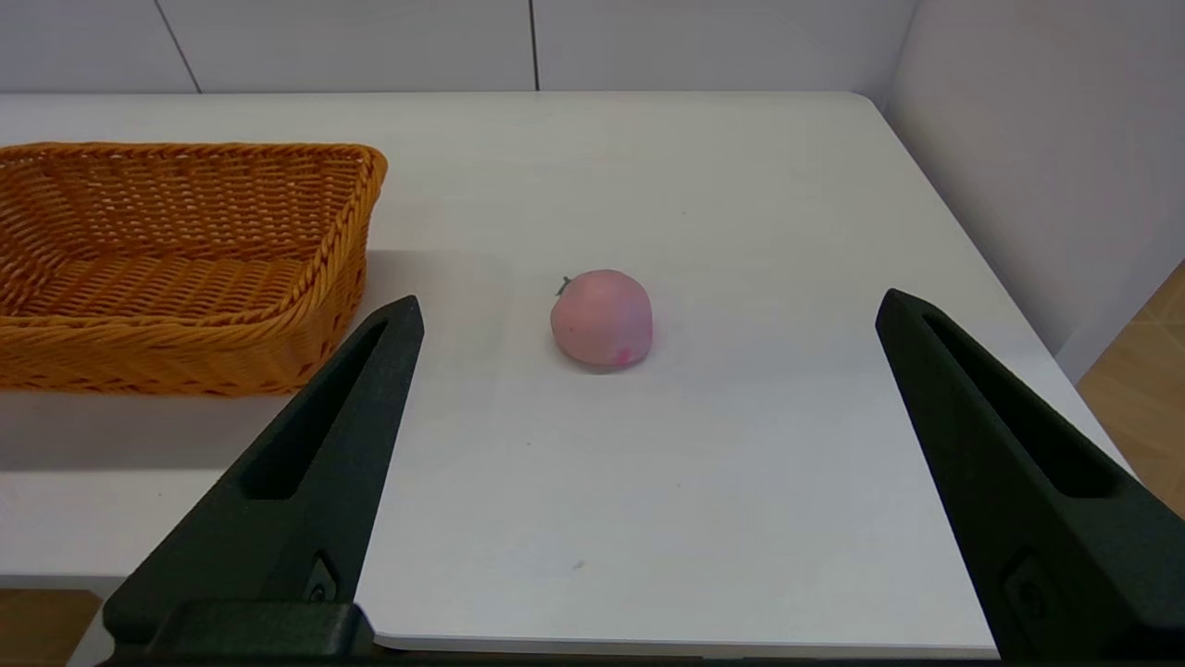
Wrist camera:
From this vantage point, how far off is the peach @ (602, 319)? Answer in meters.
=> 0.33 m or so.
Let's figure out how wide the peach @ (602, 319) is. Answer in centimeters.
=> Just about 6 cm.
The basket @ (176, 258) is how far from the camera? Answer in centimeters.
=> The camera is 43 cm from the basket @ (176, 258).
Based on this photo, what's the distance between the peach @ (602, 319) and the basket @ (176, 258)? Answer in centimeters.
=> Looks like 33 cm.
